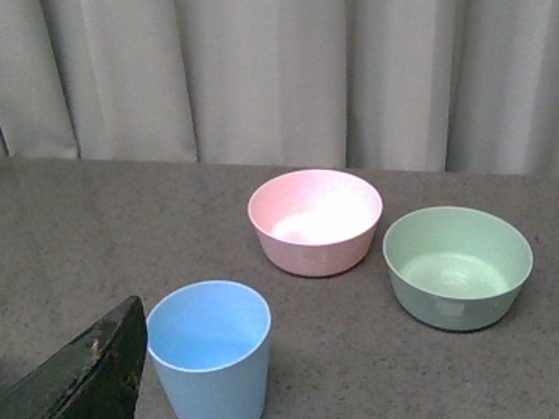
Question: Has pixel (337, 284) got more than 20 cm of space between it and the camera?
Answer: Yep

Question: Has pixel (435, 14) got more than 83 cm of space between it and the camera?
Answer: Nope

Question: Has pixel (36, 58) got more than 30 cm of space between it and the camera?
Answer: Yep

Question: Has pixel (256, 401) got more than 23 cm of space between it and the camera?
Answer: Yep

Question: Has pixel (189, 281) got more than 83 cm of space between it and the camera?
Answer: Nope

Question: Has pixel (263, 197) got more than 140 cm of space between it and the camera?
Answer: Nope

